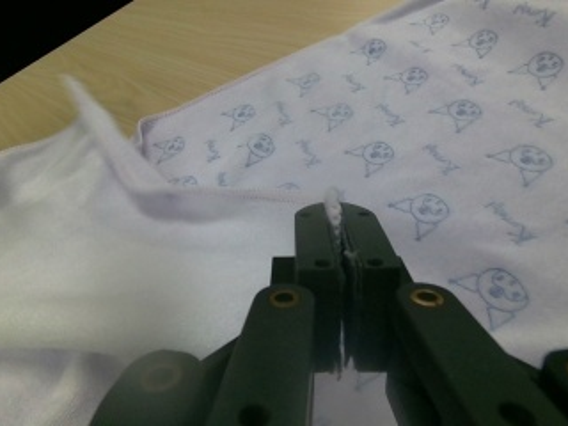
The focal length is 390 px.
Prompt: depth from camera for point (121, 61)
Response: Approx. 45.8 centimetres

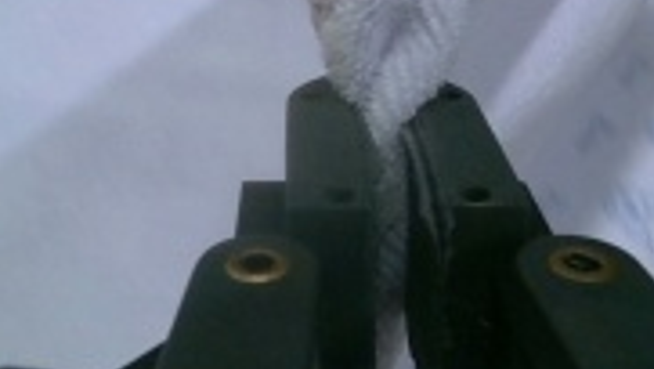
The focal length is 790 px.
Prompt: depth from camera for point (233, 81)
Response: Approx. 30.2 centimetres

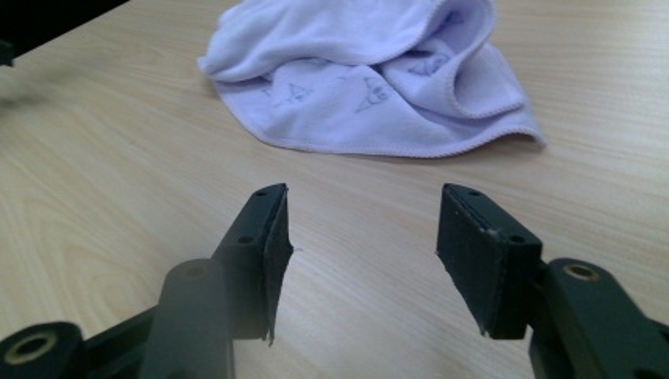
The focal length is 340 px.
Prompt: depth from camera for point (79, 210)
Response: Approx. 23.7 centimetres

